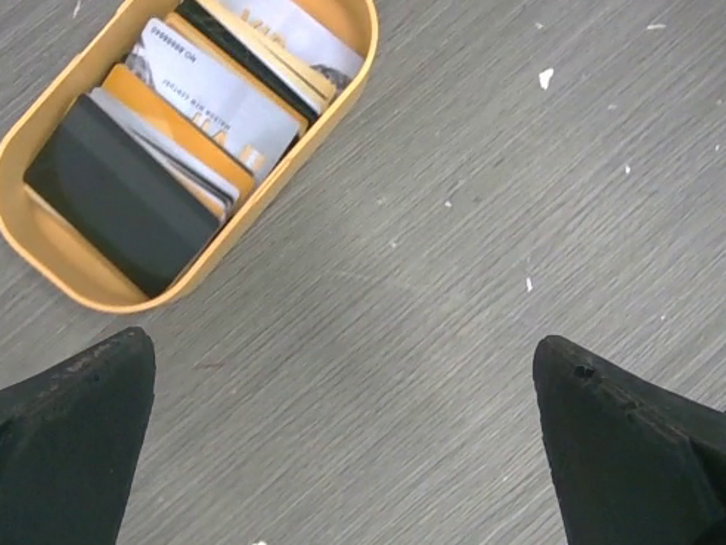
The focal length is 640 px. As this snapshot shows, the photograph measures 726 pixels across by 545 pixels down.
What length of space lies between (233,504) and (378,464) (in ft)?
0.244

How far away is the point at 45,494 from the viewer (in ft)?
0.309

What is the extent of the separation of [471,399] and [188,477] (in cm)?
14.6

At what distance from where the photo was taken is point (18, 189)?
288 mm

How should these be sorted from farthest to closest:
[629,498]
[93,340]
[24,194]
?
1. [93,340]
2. [24,194]
3. [629,498]

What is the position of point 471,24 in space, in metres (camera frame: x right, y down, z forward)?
(0.055, -0.127, 0.325)

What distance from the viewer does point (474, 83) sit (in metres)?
0.325

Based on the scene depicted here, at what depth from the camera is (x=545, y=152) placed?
32.6cm

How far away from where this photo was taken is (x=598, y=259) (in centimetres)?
32.6

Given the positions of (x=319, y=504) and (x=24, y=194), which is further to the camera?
(x=319, y=504)

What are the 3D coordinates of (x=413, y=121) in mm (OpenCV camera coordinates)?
(26, -76, 323)

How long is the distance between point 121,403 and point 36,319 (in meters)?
0.218

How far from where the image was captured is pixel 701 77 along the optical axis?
33.1 centimetres

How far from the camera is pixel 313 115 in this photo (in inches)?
11.73

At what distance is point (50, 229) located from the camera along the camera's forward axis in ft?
0.971

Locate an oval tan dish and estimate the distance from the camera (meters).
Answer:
[22,226], 0.280 meters

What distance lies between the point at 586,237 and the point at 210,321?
195 millimetres

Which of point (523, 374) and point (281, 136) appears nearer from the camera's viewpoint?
point (281, 136)
